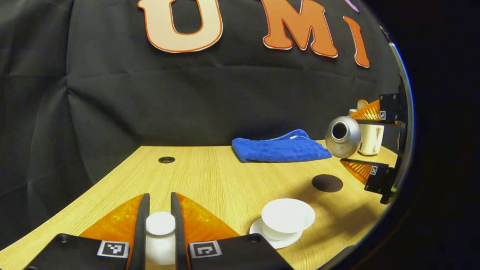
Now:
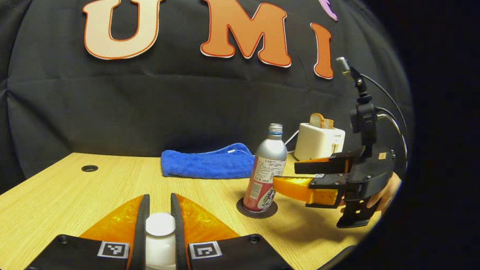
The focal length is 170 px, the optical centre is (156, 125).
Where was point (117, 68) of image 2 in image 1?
[185, 61]
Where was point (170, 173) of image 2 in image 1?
[248, 158]
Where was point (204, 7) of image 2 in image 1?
[258, 3]
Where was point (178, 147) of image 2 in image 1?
[248, 135]
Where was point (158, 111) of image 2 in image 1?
[230, 101]
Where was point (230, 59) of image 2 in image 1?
[289, 51]
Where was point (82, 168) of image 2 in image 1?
[158, 160]
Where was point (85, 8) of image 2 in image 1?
[140, 3]
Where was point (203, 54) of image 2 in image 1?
[266, 46]
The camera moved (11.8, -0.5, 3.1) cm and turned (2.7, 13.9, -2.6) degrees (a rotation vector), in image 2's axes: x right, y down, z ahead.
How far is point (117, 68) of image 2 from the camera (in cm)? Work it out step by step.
Same point in image 1: (185, 61)
Lens distortion: too large to triangulate
Estimated depth ≈ 54.9 cm
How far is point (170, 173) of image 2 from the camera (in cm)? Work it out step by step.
Same point in image 1: (248, 158)
Lens distortion: too large to triangulate
Estimated depth ≈ 47.3 cm
